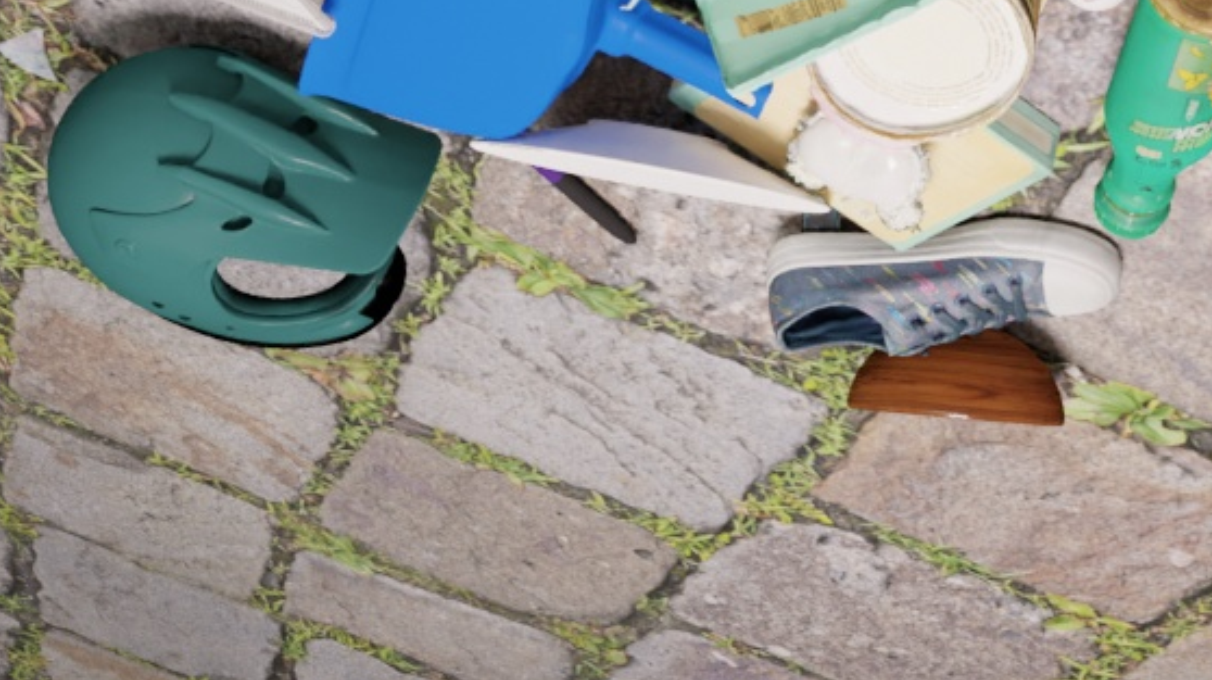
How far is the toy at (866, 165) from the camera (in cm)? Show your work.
Opposite edges: (787, 145), (921, 205)
Actual size ~ 8.5 cm
Size in pixels = sqrt((921 - 787)**2 + (205 - 145)**2) = 147 px
Focal length ~ 1990 px
Depth = focal length * actual size / size in pixels = 1990 * 8.5 / 147 = 115.1 cm
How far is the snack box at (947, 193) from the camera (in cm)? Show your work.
Opposite edges: (668, 95), (1056, 147)
Actual size ~ 23.7 cm
Size in pixels = sqrt((1056 - 668)**2 + (147 - 95)**2) = 391 px
Depth = focal length * actual size / size in pixels = 1990 * 23.7 / 391 = 120.6 cm
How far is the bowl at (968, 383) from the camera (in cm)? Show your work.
Opposite edges: (851, 383), (1062, 400)
Actual size ~ 14.5 cm
Size in pixels = sqrt((1062 - 851)**2 + (400 - 383)**2) = 212 px
Depth = focal length * actual size / size in pixels = 1990 * 14.5 / 212 = 136.1 cm
